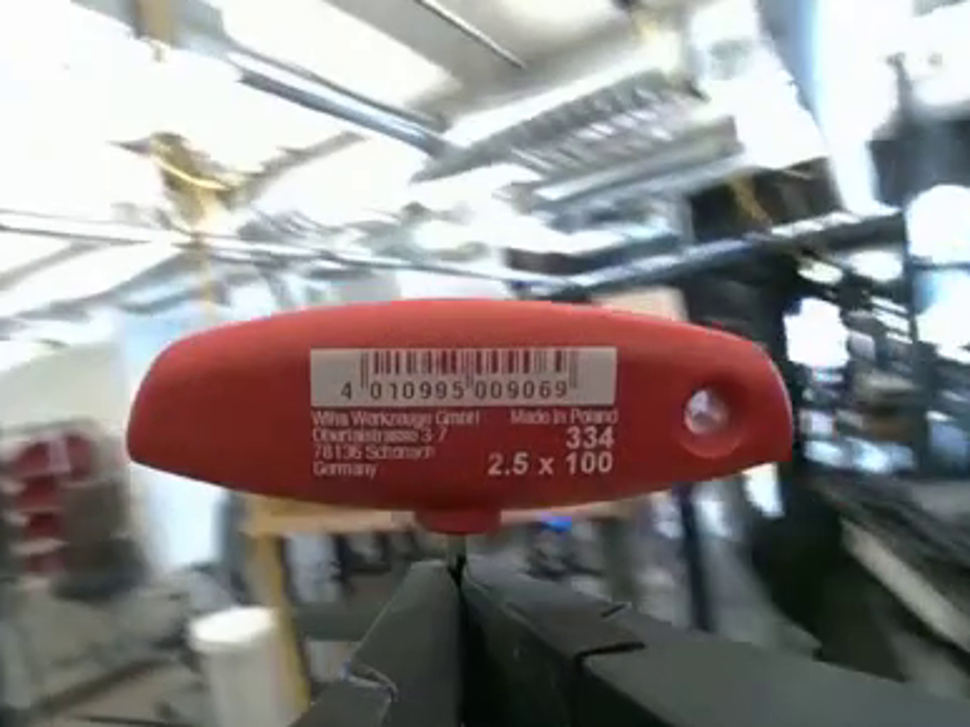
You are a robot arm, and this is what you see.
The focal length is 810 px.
**Question:** Do you know how wide the red T-handle key is? Measure in millimeters.
**Answer:** About 29 mm

**Question:** camera to the red T-handle key distance pls
Measure in millimeters.
**Answer:** About 101 mm

**Question:** Guess the length of the red T-handle key. Measure in millimeters.
**Answer:** About 83 mm

